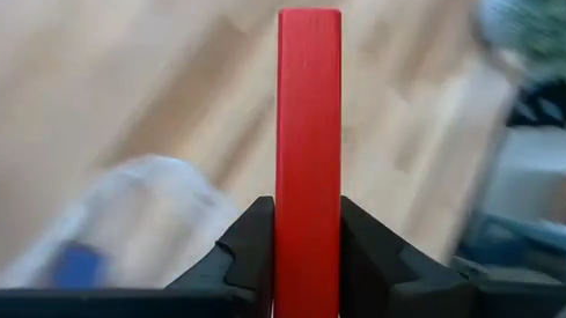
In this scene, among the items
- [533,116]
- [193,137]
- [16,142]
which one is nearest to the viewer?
[16,142]

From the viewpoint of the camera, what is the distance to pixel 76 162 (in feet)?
0.76

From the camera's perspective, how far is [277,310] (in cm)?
8.2

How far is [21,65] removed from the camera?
0.688 feet

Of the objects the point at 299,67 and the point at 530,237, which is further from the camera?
the point at 530,237

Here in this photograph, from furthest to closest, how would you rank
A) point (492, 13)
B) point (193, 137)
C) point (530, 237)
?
point (530, 237)
point (492, 13)
point (193, 137)

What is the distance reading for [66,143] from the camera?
226mm

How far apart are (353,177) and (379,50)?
137 mm

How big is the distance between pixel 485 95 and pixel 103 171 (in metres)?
0.51

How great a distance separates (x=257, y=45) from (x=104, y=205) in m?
0.17

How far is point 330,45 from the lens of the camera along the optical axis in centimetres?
8.7

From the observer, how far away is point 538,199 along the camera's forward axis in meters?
1.46

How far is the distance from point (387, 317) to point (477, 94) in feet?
1.76

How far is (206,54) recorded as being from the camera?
0.28 m

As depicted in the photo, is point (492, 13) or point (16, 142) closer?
point (16, 142)

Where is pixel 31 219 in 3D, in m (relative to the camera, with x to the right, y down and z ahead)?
(-0.151, 0.036, 0.218)

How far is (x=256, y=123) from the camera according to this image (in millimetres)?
310

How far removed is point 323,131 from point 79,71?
204 mm

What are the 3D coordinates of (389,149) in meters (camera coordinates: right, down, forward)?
(0.116, -0.010, 0.416)

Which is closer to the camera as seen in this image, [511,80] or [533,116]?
[511,80]

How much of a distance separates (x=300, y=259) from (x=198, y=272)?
2.6 cm

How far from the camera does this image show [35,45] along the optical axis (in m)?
0.21

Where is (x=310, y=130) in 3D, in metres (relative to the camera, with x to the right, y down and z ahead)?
(0.006, -0.007, 0.085)
